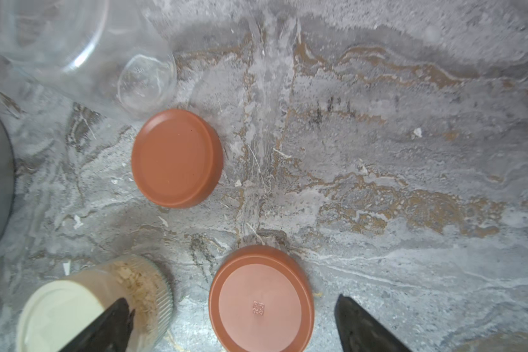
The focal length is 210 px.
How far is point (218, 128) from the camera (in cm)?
20.1
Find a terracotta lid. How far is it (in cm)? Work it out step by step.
Pixel: (259, 302)
Edges: (209, 312), (313, 301)
Span in pixels = √((313 - 209)² + (312 - 301)²) = 105 px
Actual span ≈ 8.2 cm
Depth = focal length × actual span / span in pixels = 210 × 8.2 / 105 = 16.4 cm
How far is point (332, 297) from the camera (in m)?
0.173
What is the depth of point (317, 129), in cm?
18.0
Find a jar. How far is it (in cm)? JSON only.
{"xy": [90, 48], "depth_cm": 12.8}
